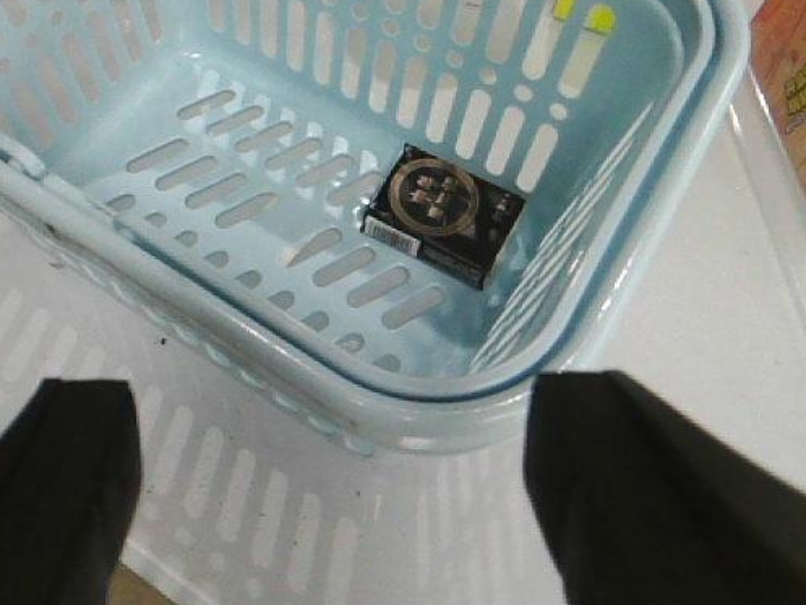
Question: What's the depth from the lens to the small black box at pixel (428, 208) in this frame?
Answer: 16.7in

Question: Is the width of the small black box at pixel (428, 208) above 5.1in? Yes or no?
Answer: no

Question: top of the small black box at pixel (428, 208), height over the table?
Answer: 1.3in

